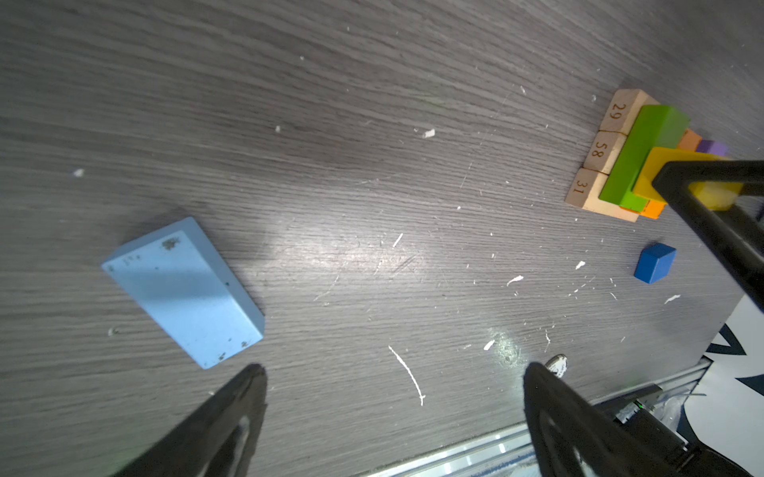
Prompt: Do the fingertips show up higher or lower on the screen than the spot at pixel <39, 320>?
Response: lower

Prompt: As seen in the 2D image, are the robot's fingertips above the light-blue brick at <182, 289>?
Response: no

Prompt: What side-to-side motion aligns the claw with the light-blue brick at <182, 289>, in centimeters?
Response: left 8.4 centimeters

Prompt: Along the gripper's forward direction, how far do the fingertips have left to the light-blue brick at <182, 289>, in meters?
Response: 0.026 meters

